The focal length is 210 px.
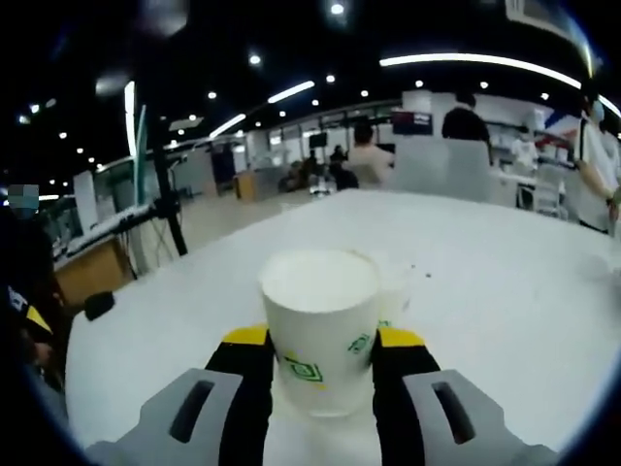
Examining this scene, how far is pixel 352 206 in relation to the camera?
0.710 metres

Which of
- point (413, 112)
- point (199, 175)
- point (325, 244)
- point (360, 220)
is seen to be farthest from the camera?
point (199, 175)

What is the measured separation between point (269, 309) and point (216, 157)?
619.7cm

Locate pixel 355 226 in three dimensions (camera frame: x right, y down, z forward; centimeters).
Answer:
(8.9, -2.5, 51.6)

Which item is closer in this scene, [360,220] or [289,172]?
[360,220]

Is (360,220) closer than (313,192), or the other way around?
(360,220)

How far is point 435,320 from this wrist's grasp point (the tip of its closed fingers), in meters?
0.151

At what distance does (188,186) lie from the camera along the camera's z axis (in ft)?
16.690

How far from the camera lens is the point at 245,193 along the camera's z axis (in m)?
5.160

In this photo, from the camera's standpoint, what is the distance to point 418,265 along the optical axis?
0.315 m

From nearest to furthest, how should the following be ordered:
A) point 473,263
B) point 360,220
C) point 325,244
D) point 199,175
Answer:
1. point 473,263
2. point 325,244
3. point 360,220
4. point 199,175

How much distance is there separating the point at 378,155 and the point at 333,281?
2004 mm

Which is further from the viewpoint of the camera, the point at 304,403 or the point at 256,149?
the point at 256,149

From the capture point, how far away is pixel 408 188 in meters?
0.854

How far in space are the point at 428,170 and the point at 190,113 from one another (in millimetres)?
5329

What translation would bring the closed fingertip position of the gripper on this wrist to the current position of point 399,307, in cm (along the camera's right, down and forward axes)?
(5.3, 0.3, 2.6)

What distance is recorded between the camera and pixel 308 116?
4.895 metres

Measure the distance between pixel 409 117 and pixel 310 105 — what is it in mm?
3507

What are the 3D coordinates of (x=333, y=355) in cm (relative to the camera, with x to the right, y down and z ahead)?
(0.5, 4.8, 7.4)

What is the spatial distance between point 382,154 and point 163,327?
204.4 centimetres

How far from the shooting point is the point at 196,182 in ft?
16.762

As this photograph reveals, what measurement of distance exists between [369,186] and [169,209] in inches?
75.99

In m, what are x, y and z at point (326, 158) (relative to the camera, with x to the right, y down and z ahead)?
(0.154, -2.017, 5.072)

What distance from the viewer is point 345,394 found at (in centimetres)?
8.6

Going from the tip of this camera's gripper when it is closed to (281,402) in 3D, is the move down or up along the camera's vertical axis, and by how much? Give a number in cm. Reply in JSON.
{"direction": "down", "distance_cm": 8.9}

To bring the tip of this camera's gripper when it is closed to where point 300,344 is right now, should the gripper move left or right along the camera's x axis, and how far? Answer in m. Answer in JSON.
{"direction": "left", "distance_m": 0.019}

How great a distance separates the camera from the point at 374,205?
0.694 m
